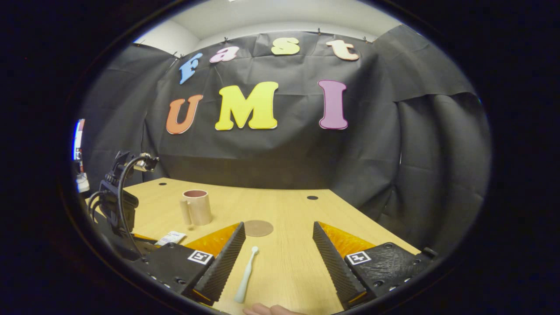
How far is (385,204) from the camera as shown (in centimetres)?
64.5

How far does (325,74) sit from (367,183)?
74.5 centimetres

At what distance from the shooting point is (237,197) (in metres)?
0.563

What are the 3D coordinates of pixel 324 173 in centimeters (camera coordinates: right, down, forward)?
(21.8, 6.8, 70.8)

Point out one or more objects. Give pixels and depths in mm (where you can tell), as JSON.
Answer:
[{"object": "cup", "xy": [196, 207], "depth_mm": 283}, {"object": "counter", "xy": [297, 218], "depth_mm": 393}, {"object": "coaster", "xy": [258, 228], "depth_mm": 330}, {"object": "toothbrush", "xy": [245, 276]}]

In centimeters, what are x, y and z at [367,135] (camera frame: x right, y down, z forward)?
(45.1, -15.7, 63.4)

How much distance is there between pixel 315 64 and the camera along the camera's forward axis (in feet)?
2.167

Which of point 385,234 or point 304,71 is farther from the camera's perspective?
point 304,71

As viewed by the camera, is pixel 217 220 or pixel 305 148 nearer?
pixel 217 220

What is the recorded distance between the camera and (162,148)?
0.728 m

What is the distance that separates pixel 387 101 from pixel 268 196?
0.909 m

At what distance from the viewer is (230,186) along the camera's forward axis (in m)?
0.724

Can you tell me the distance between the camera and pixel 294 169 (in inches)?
27.90

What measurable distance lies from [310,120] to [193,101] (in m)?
0.793

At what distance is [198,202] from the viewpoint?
0.945 ft

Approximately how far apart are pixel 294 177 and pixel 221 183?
40.1 cm

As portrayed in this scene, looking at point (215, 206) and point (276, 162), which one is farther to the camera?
point (276, 162)

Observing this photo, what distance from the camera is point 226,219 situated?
358mm
